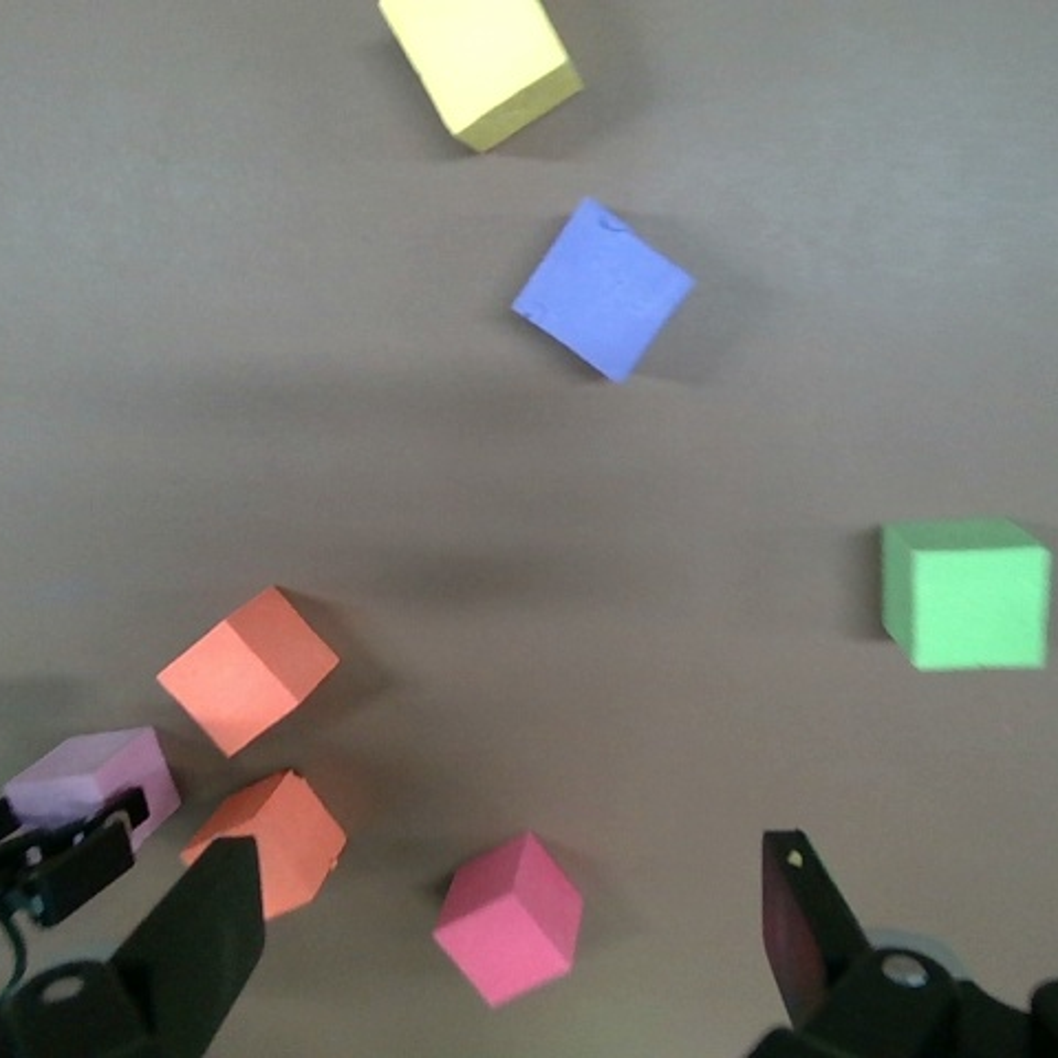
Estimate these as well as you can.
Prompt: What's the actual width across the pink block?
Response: about 0.086 m

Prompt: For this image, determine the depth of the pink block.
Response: about 0.481 m

